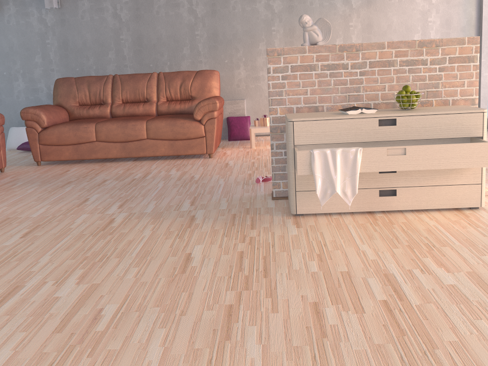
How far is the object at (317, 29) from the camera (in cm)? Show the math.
Edges: (300, 25), (331, 25)
Physical size ~ 21.3 cm
Size in pixels = 331 - 300 = 31 px
Focal length ~ 510 px
Distance from the camera = focal length * physical size / size in pixels = 510 * 21.3 / 31 = 350.4 cm
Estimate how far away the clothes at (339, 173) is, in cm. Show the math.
Edges: (348, 147), (348, 207)
Physical size ~ 34.1 cm
Size in pixels = 207 - 147 = 60 px
Distance from the camera = focal length * physical size / size in pixels = 510 * 34.1 / 60 = 289.9 cm
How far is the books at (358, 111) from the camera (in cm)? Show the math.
Edges: (340, 111), (376, 109)
Physical size ~ 22.5 cm
Size in pixels = sqrt((376 - 340)**2 + (111 - 109)**2) = 36 px
Distance from the camera = focal length * physical size / size in pixels = 510 * 22.5 / 36 = 318.8 cm
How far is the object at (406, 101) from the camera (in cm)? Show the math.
Edges: (394, 96), (421, 95)
Physical size ~ 17.6 cm
Size in pixels = sqrt((421 - 394)**2 + (96 - 95)**2) = 27 px
Distance from the camera = focal length * physical size / size in pixels = 510 * 17.6 / 27 = 332.4 cm
